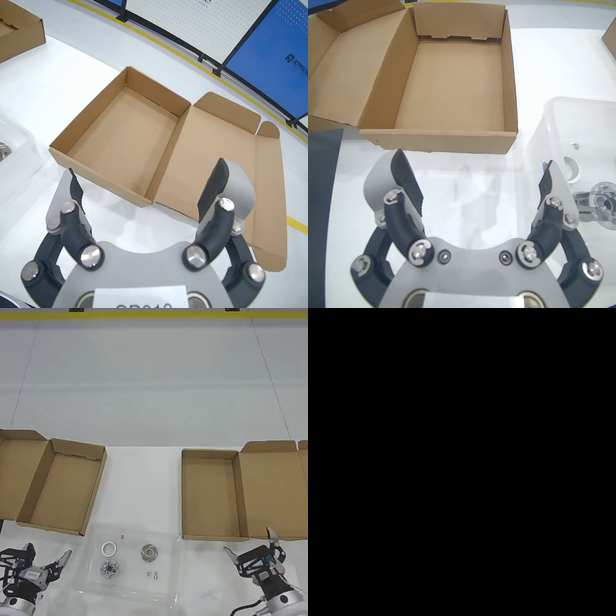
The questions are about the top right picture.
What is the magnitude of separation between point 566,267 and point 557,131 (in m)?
0.127

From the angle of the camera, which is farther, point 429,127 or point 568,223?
point 429,127

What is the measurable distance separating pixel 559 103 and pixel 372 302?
0.225 meters

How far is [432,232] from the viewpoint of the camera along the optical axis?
0.699 ft

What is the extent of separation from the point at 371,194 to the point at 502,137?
151 mm

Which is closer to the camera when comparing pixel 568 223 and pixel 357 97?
pixel 568 223

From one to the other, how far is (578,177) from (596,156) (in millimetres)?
63

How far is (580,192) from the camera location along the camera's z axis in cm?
21.3

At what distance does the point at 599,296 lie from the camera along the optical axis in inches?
6.68

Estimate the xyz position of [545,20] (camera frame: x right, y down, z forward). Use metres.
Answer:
(0.750, -1.203, 1.222)

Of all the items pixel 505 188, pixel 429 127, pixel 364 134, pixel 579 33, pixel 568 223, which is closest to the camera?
pixel 568 223

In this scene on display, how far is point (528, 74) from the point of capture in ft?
1.028

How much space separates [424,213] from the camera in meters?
0.223

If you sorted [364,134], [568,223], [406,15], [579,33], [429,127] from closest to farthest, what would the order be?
[568,223], [364,134], [429,127], [406,15], [579,33]

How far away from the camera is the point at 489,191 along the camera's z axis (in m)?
0.228

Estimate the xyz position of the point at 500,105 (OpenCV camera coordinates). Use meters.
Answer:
(0.074, -0.092, 0.279)

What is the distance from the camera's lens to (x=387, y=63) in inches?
10.48

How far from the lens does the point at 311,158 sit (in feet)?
0.894

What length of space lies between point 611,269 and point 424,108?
403 millimetres

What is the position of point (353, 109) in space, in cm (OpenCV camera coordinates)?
(-16.3, -6.7, 22.1)

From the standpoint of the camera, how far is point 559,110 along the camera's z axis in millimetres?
178

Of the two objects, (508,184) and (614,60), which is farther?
(614,60)

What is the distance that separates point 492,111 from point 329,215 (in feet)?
1.087
